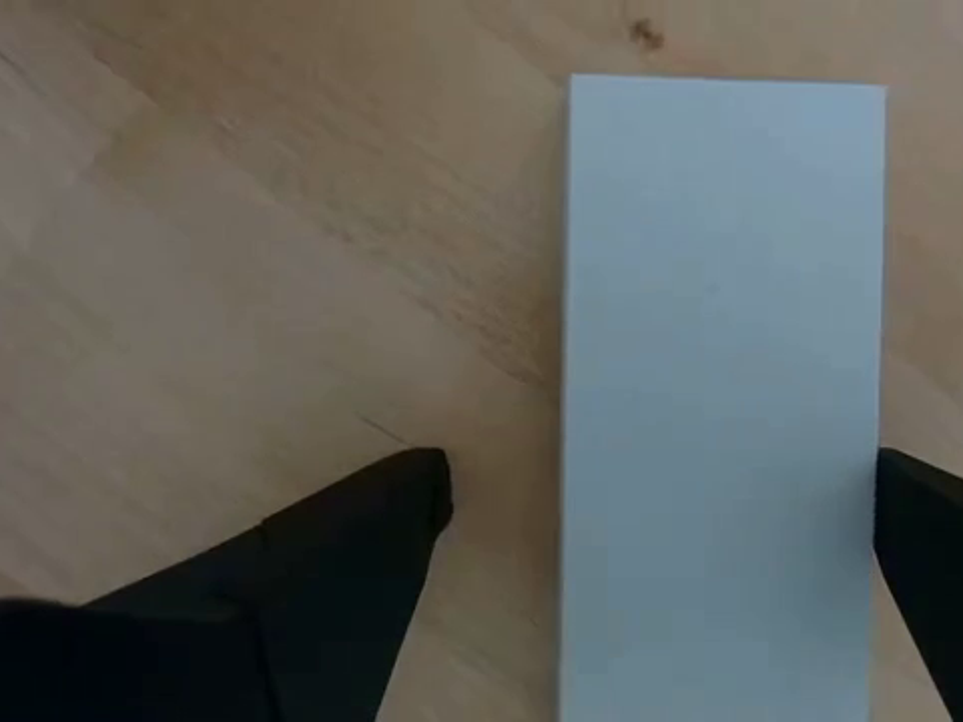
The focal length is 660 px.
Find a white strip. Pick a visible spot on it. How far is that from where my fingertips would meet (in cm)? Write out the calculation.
Where the fingertips would meet: pixel (643, 475), depth: about 10.9 cm
White strip: pixel (725, 181), depth: about 9.9 cm
Ahead = object depth - fingertip depth = 9.9 - 10.9 = -1.0 cm
Right of the fingertips: about 1.2 cm
Down from the fingertips: about -4.6 cm
Distance = sqrt(ahead^2 + right^2 + down^2) = sqrt((-1.0)^2 + 1.2^2 + (-4.6)^2) = 4.9 cm
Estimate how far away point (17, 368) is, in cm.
10.2
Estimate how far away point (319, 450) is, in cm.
10.7
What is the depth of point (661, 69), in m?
0.108
